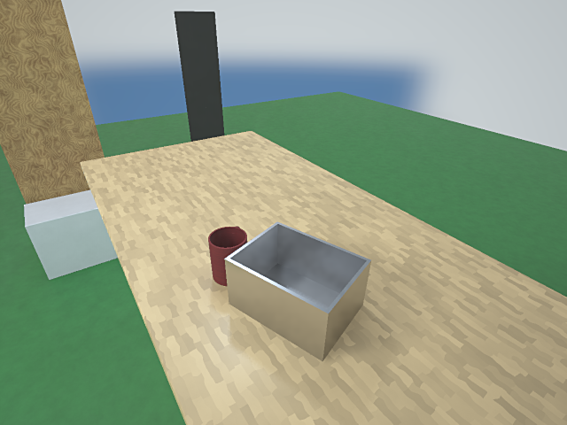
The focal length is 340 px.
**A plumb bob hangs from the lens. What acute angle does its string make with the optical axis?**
59°

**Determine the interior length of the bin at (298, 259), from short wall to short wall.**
7.2 in

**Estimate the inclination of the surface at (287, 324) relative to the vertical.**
0°

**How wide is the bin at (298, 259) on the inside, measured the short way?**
5.2 in

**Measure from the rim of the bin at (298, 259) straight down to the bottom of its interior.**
3.8 in

